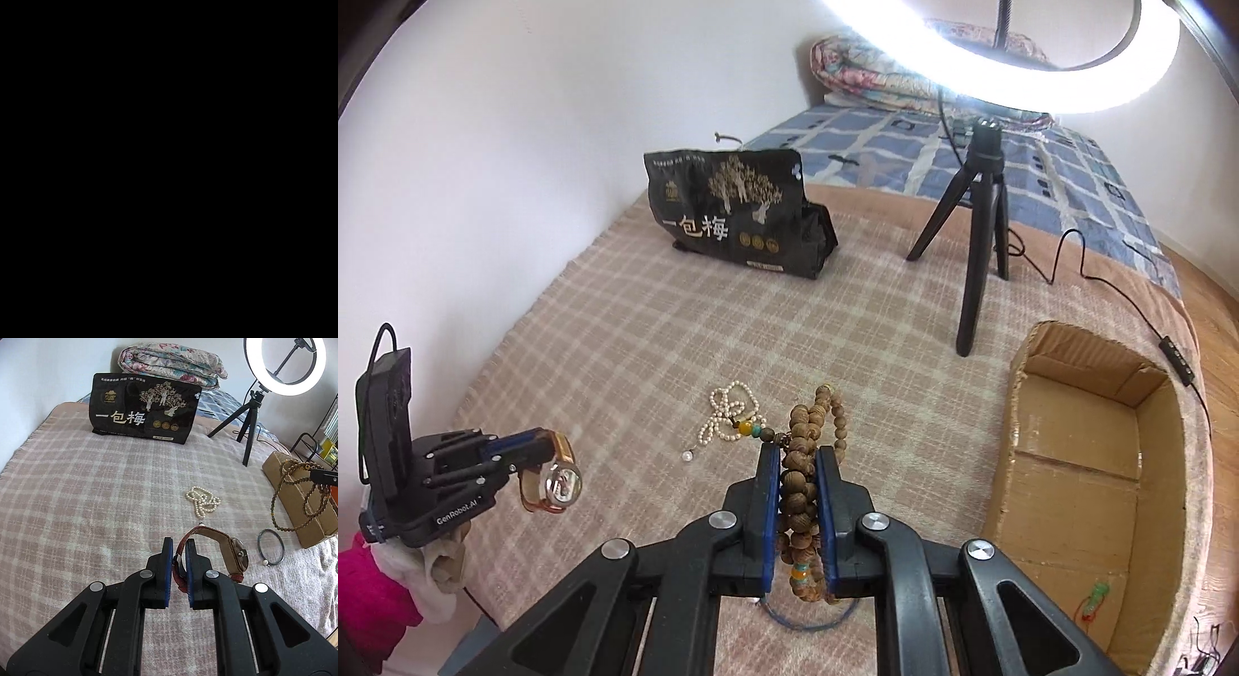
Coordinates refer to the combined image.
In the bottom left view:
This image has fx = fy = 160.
Input: Tell me how far it is between the wristwatch @ <238, 553> and the cardboard box @ <295, 500>. Answer in centimeters. Round it. Answer in a sentence.
Output: Between the wristwatch @ <238, 553> and the cardboard box @ <295, 500>, the distance is 27 centimetres.
Input: The cardboard box @ <295, 500> or the wristwatch @ <238, 553>, which one's closer? Answer in a sentence.
Output: Of the wristwatch @ <238, 553> and the cardboard box @ <295, 500>, the shallower in depth is the wristwatch.
Input: The spot at <87, 475> closer than the spot at <138, 412>? Write 1 for yes and 0 for no.
Output: 1
Input: Judge whether the spot at <268, 438> lies more than 130 centimetres away from the camera. Write 1 for yes and 0 for no.
Output: 0
Input: Estimate the camera's range to the spot at <153, 567>. Answer in centimeters. Round it. Answer in a sentence.
Output: The camera is separated from the spot at <153, 567> by 9 centimetres.
Input: What's the distance to the spot at <182, 468> from the camera position? Answer in centimeters. Round it. Answer in a sentence.
Output: In camera coordinates, the spot at <182, 468> has a depth of 30 centimetres.
Input: So how far away from us is the spot at <307, 436> in this picture? Answer in centimeters. Round it. Answer in a sentence.
Output: The spot at <307, 436> appears at a camera distance of 132 centimetres.
